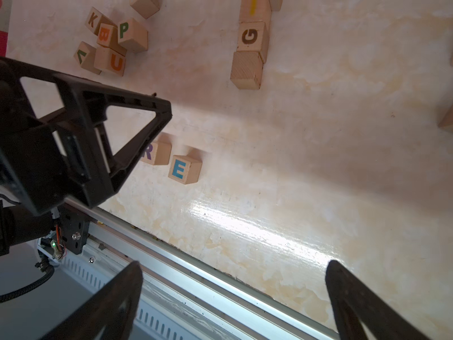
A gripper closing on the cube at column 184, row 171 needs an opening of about four centimetres.
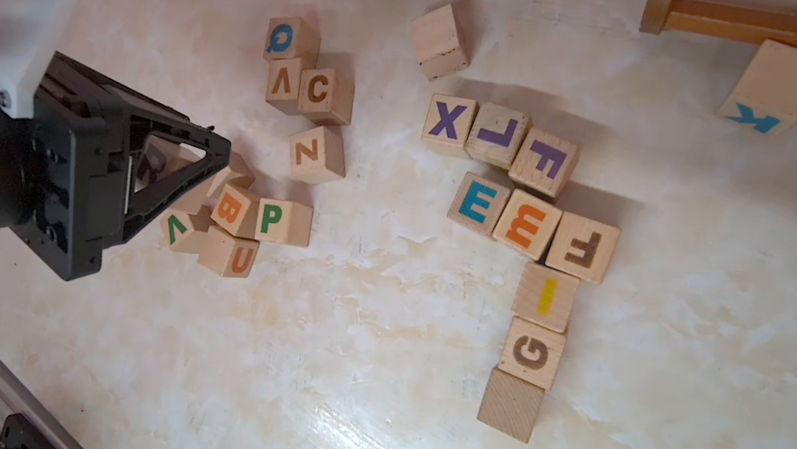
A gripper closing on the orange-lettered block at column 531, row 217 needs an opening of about three centimetres.
